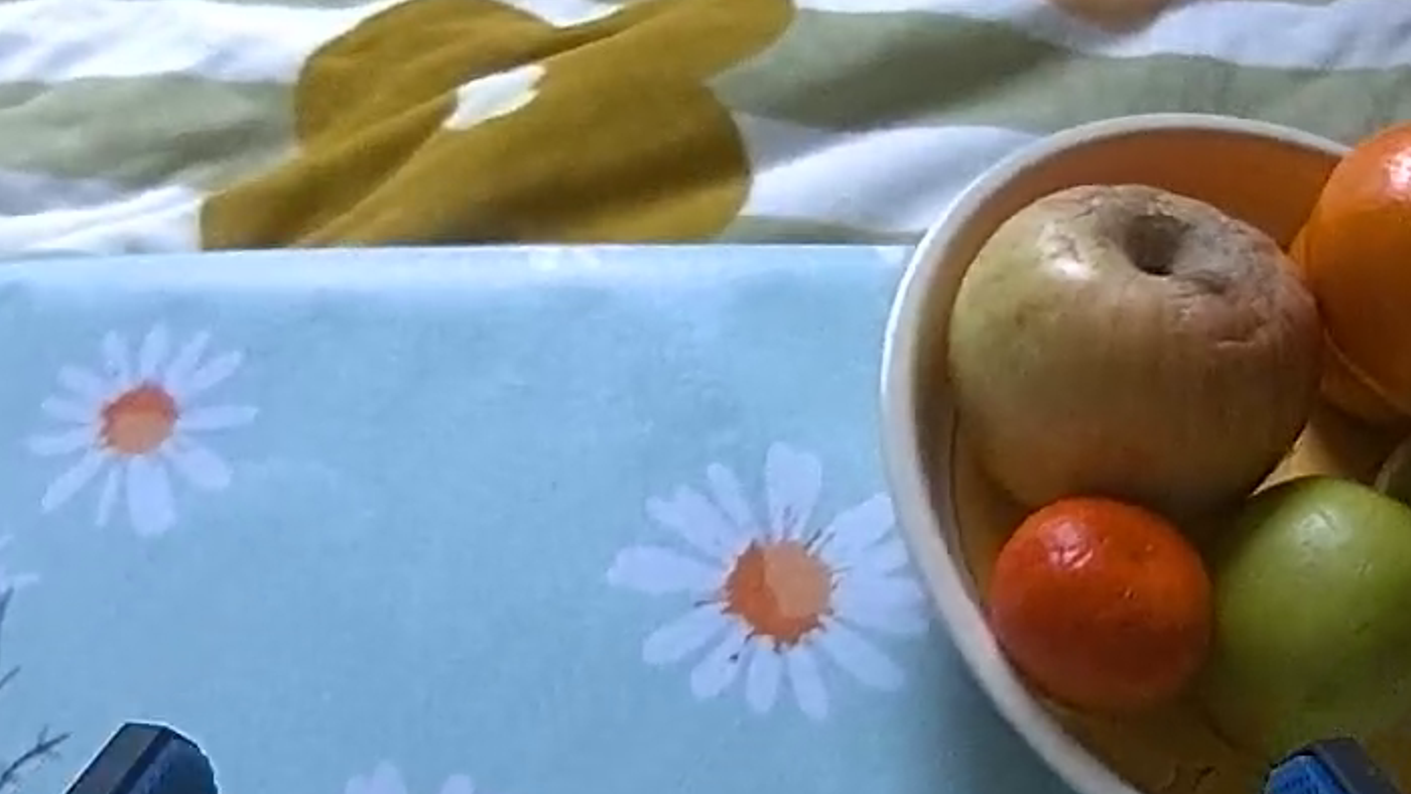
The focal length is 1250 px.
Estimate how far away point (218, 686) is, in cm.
22.0
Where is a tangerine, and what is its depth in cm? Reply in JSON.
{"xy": [1095, 583], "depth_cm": 19.4}
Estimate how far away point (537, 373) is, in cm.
27.2
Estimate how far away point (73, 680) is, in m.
0.215
